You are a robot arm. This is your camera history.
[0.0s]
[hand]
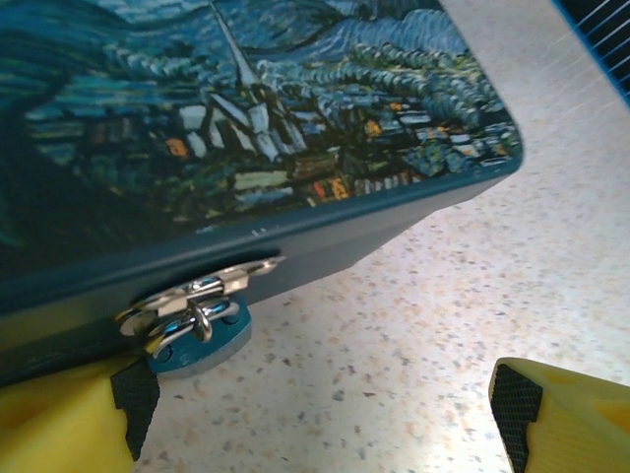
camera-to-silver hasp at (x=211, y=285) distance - 0.065 metres.
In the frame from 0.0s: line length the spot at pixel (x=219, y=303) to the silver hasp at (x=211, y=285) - 0.013 metres.
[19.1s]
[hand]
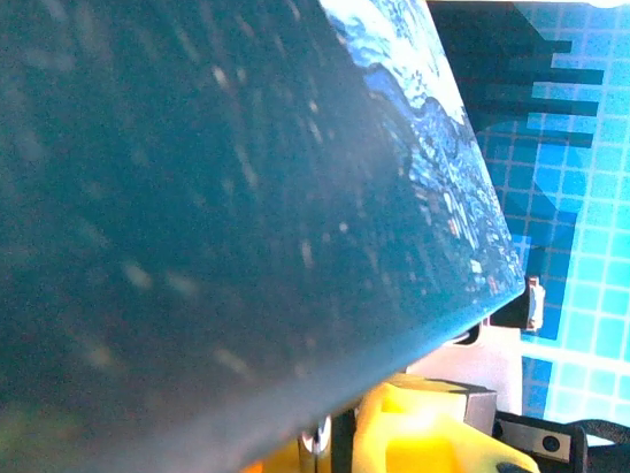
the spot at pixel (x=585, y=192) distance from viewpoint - 0.593 metres.
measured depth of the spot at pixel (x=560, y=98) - 0.609 metres.
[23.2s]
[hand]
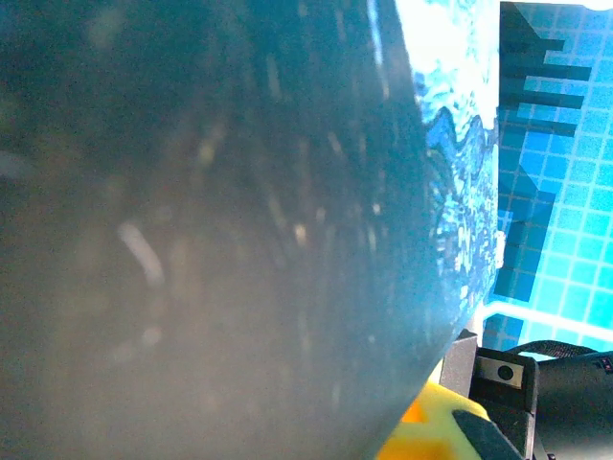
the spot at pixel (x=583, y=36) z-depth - 0.559 metres.
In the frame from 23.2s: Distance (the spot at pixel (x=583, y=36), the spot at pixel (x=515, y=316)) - 0.439 metres.
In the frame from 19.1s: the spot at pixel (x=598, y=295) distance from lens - 0.580 metres.
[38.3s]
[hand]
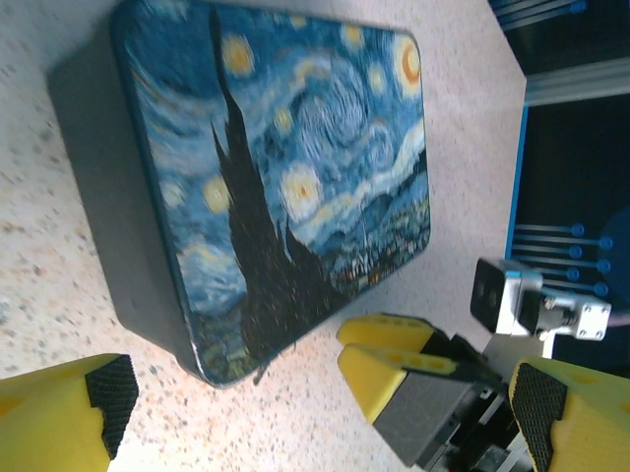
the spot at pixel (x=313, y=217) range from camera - 0.162 metres.
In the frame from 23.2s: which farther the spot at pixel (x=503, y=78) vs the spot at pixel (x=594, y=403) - The spot at pixel (x=503, y=78).
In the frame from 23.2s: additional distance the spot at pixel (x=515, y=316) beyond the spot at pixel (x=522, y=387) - 0.430 metres.
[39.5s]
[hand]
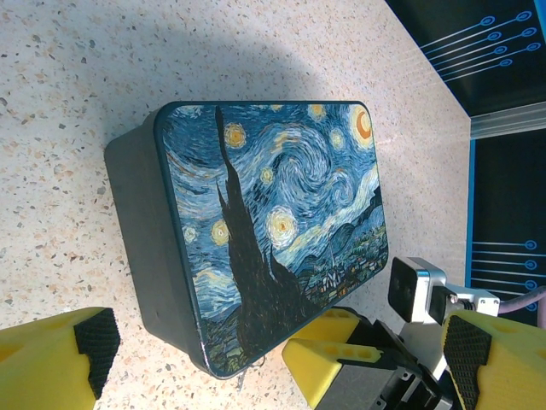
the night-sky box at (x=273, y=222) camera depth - 0.177 metres.
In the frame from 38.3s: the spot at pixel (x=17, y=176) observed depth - 0.146 metres.
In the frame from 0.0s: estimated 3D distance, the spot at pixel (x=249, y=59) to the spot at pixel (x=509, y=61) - 0.324 metres.
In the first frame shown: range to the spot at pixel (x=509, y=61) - 0.314 metres.
